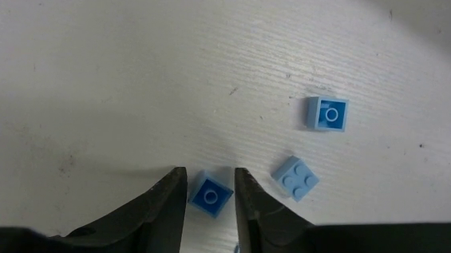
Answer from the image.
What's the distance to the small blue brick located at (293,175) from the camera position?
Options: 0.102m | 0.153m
0.153m
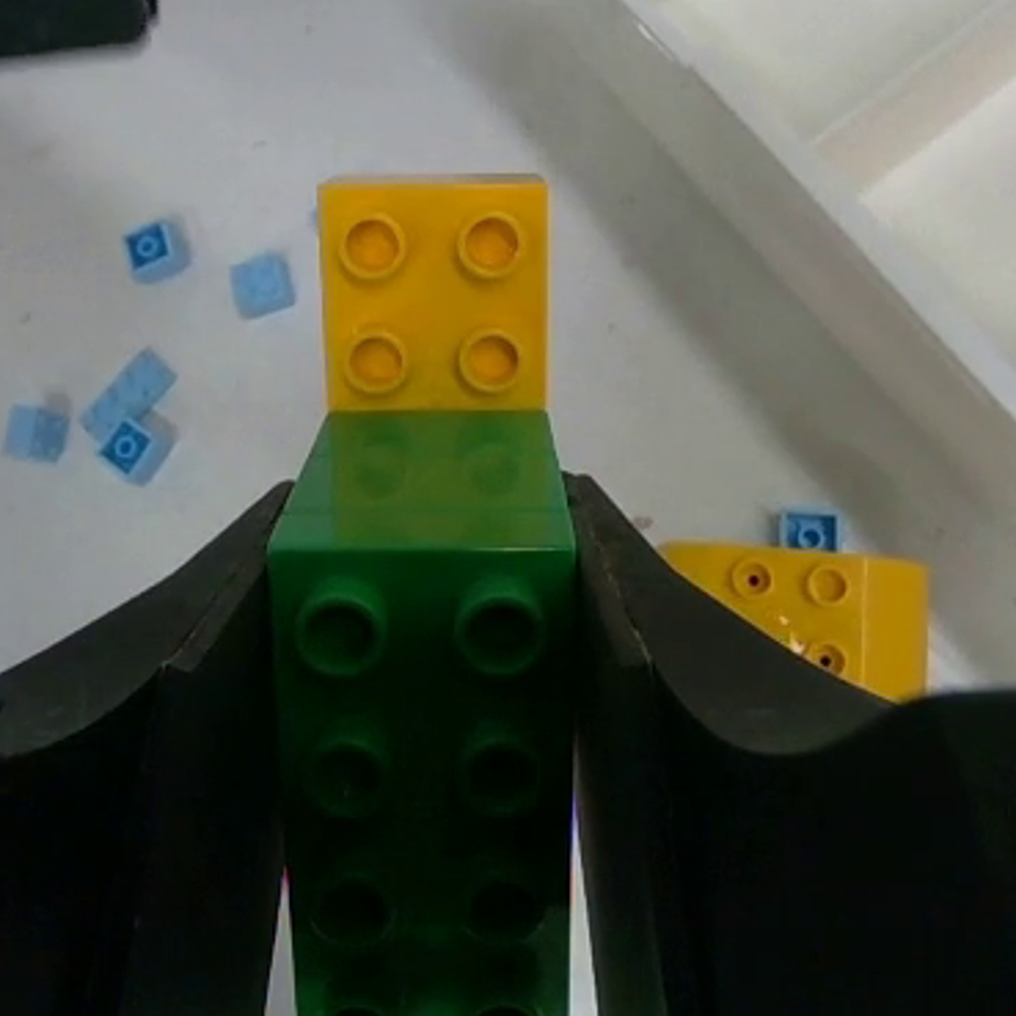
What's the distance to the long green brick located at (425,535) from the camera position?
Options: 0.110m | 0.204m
0.110m
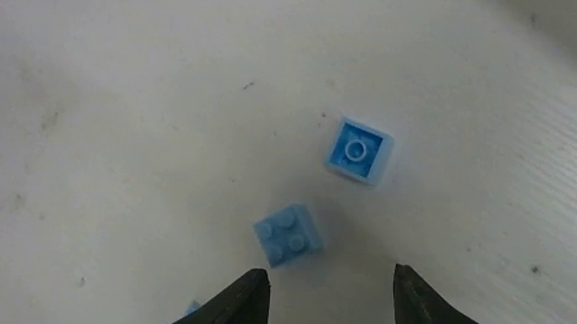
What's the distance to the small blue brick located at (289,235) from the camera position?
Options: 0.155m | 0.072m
0.155m
